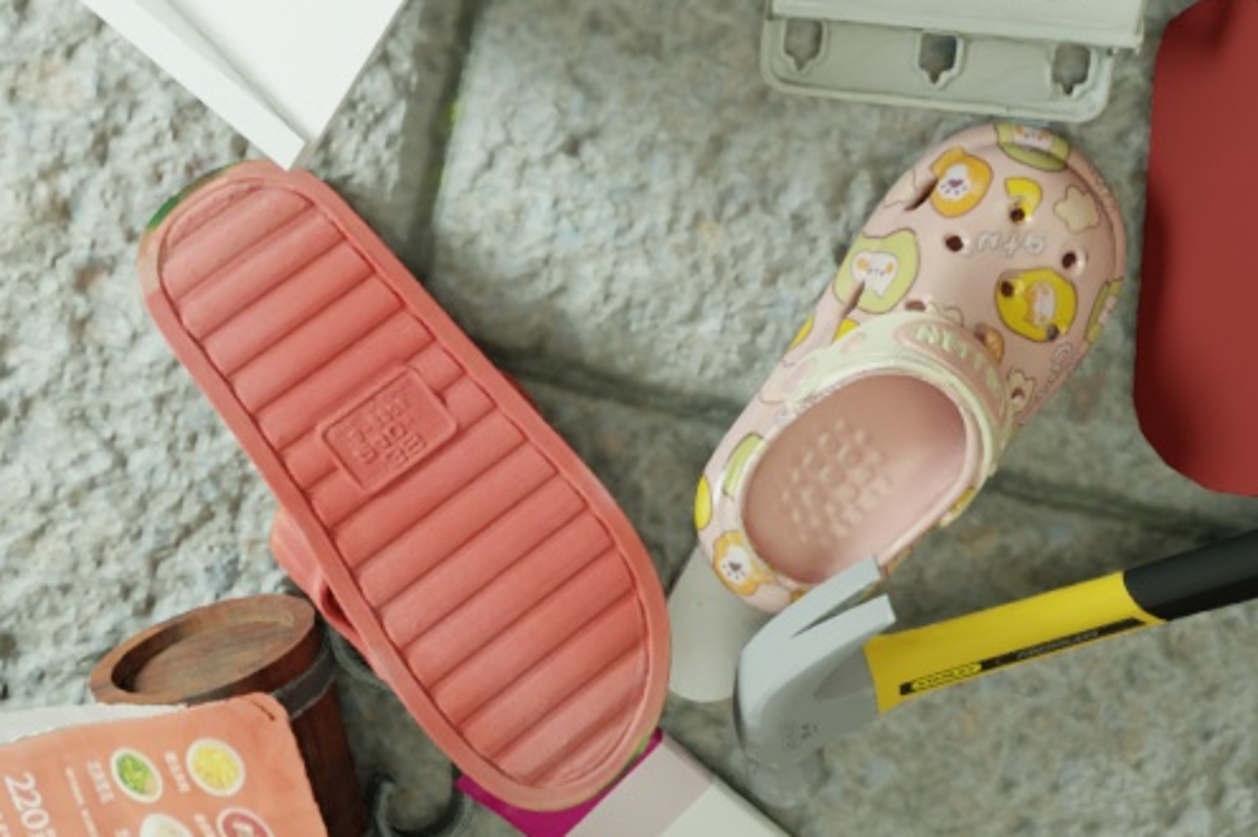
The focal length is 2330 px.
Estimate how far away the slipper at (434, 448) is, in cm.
80.5
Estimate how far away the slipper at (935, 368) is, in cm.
80.1
